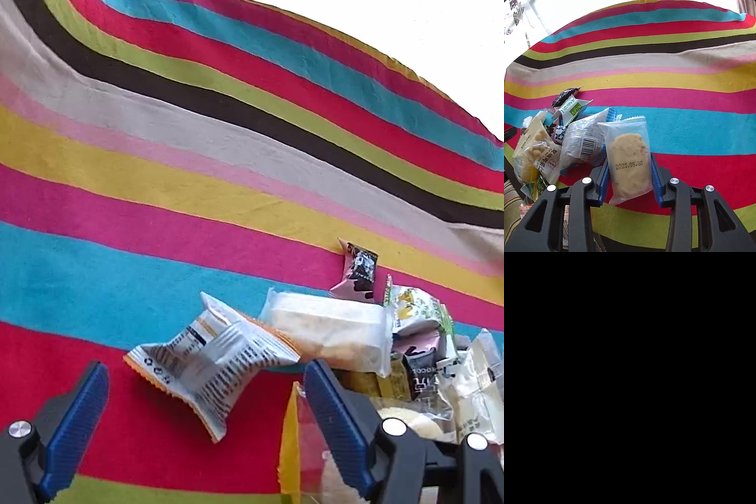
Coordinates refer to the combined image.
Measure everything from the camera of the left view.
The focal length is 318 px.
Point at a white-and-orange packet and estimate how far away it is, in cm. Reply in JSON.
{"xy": [209, 365], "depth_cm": 13.5}
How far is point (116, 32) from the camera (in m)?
0.275
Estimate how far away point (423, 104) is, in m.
0.376
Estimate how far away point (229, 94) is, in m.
0.304
